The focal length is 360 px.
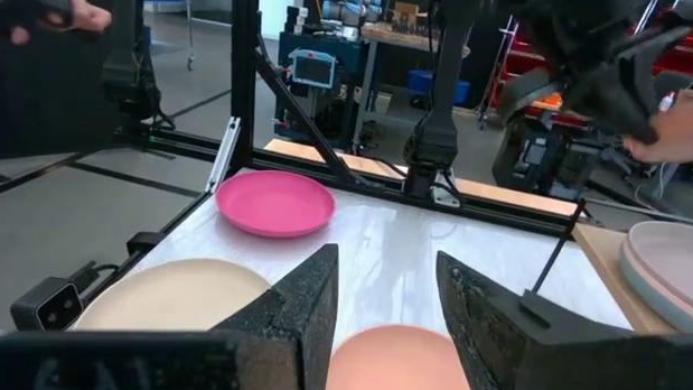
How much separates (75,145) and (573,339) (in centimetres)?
286.3

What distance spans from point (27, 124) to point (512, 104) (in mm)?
2688

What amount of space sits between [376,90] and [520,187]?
4.422ft

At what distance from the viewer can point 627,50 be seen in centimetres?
29.8

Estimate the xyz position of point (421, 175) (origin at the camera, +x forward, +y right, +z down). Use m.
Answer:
(0.684, 0.142, -0.037)

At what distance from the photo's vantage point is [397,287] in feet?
1.623

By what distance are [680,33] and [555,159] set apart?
262.8cm

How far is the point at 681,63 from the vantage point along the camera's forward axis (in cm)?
331.2

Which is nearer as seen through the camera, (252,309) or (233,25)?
(252,309)

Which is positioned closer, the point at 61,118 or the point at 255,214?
the point at 255,214

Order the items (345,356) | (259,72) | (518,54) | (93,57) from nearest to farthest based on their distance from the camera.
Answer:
(345,356) → (259,72) → (93,57) → (518,54)

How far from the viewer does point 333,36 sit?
98.03 inches

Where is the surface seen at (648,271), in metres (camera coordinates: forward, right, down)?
(0.302, 0.255, 0.065)

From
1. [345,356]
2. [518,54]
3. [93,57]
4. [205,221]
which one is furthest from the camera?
[518,54]

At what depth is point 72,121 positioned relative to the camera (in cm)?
222.4

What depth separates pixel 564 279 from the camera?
565 mm

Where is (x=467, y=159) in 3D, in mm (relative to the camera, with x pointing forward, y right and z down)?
(3108, 1038, -302)

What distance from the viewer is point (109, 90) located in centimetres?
69.0

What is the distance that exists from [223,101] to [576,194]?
10.232 feet

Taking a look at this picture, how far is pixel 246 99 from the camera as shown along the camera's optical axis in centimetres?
65.0

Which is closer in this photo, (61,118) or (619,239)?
(619,239)

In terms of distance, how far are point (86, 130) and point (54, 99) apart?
0.795ft

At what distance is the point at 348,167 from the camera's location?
2.531ft
